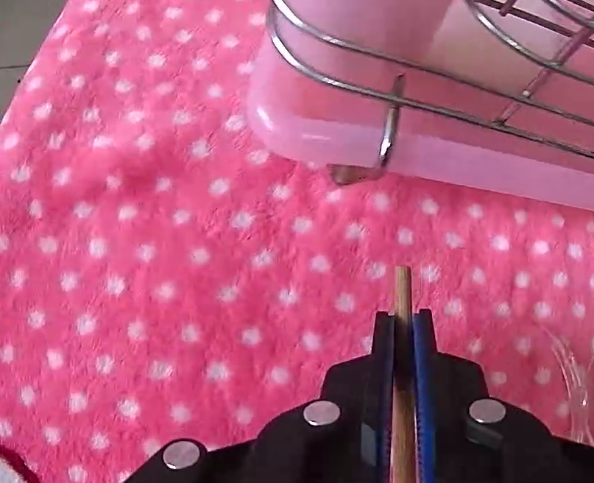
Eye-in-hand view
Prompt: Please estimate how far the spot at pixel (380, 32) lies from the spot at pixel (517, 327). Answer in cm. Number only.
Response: 12.4

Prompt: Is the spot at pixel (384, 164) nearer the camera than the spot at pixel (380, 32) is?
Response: No

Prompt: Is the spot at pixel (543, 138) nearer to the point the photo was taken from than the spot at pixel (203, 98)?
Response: Yes

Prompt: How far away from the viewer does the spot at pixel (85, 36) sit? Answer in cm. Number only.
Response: 17.9

